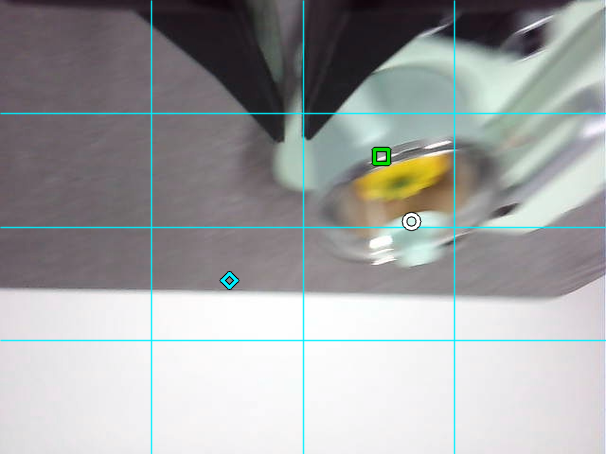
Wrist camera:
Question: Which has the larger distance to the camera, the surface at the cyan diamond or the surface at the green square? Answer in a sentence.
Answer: The surface at the cyan diamond is further away.

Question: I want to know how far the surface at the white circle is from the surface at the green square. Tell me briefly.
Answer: Best guess: 62 millimeters.

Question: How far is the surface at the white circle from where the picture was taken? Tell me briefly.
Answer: Estimated at 330 millimeters.

